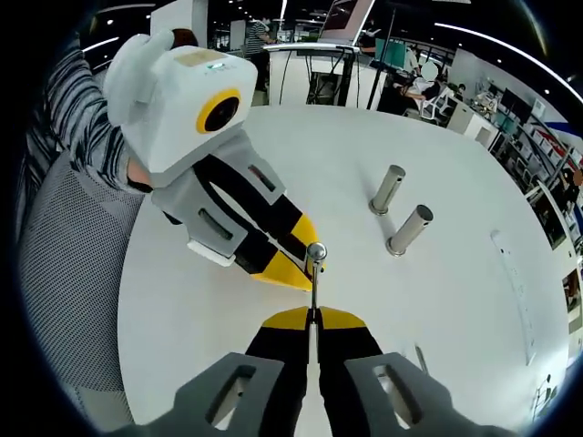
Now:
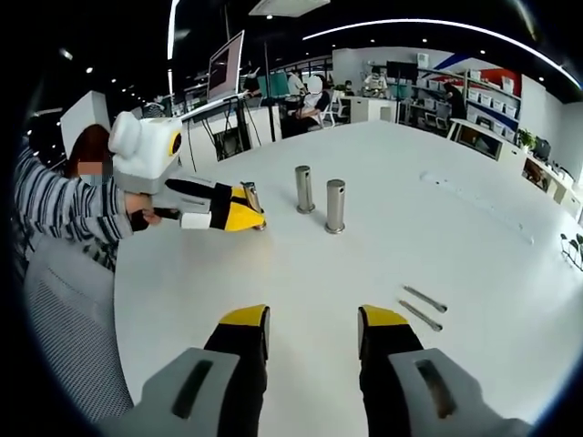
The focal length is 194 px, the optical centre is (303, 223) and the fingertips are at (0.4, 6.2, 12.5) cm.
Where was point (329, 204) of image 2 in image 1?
[405, 226]
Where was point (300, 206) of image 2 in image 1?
[373, 202]
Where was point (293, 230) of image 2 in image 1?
[358, 229]
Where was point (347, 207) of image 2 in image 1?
[419, 237]
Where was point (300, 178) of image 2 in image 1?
[390, 178]
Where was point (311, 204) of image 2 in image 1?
[385, 207]
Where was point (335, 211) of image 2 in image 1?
[406, 237]
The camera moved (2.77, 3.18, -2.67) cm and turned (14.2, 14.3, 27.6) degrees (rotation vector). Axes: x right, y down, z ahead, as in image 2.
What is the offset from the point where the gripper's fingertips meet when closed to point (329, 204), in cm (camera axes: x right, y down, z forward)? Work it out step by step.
Match in image 1: (405, 226)
Lens distortion: too large to triangulate
Depth ≈ 21.5 cm
Right of the camera = (x - centre x) × depth / focal length = (329 - 303) × 21.5 / 194 = 2.9 cm
Down from the camera = (y - centre y) × depth / focal length = (204 - 223) × 21.5 / 194 = -2.1 cm
From the fingertips = (right, down, depth) - fingertips = (2.9, -2.1, 21.5) - (0.4, 6.2, 12.5) = (2.5, -8.3, 9.0) cm
Between the fingers? no
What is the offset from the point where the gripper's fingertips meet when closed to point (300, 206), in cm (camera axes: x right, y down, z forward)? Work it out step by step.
Match in image 1: (373, 202)
Lens distortion: too large to triangulate
Depth ≈ 26.9 cm
Right of the camera = (x - centre x) × depth / focal length = (300 - 303) × 26.9 / 194 = -0.4 cm
Down from the camera = (y - centre y) × depth / focal length = (206 - 223) × 26.9 / 194 = -2.4 cm
From the fingertips = (right, down, depth) - fingertips = (-0.4, -2.4, 26.9) - (0.4, 6.2, 12.5) = (-0.8, -8.6, 14.4) cm
Between the fingers? no
